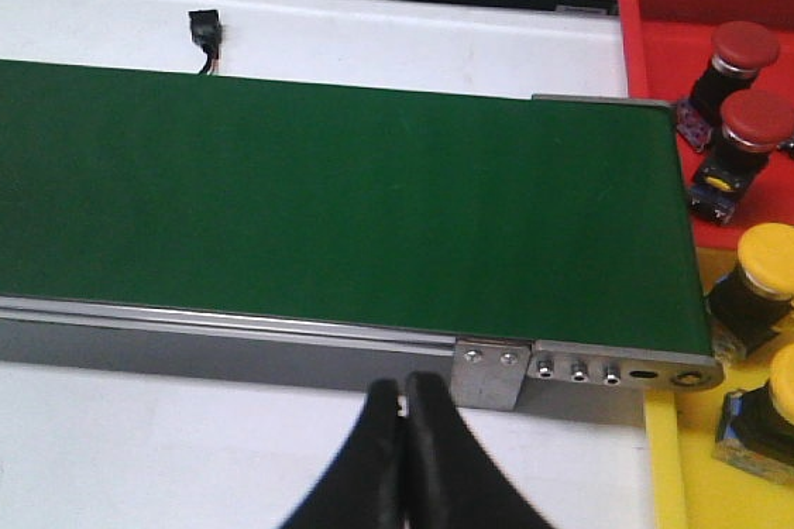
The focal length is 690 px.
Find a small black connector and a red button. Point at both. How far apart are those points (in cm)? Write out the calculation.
Small black connector: at (203, 21), depth ≈ 50.4 cm
Red button: at (746, 45), depth ≈ 39.8 cm
Difference across the image ≈ 34.2 cm
Depth difference = 50.4 - 39.8 = 10.6 cm
Total distance = √(difference across the image² + depth difference²) = √(34.2² + 10.6²) = 35.8 cm
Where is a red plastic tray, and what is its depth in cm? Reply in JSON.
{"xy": [670, 4], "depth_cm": 51.6}
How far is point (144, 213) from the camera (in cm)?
33.6
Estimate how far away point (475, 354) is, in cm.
30.3
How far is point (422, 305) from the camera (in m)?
0.308
